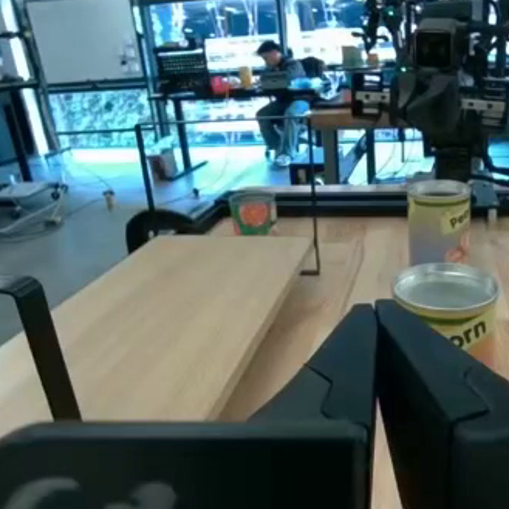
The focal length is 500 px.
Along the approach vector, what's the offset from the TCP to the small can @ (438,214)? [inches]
15.4 in.
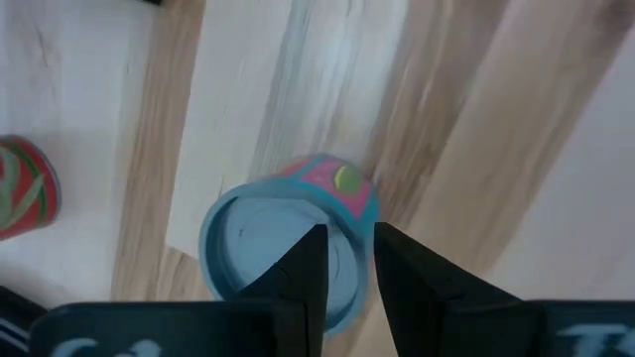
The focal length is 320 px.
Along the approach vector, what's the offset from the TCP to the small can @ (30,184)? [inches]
3.4 in.
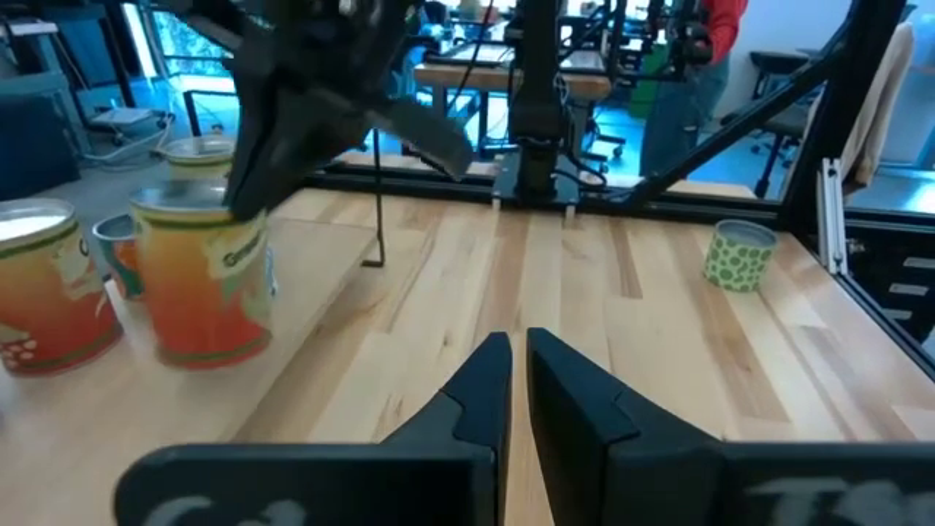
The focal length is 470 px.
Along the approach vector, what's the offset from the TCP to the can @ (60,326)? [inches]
7.1 in.
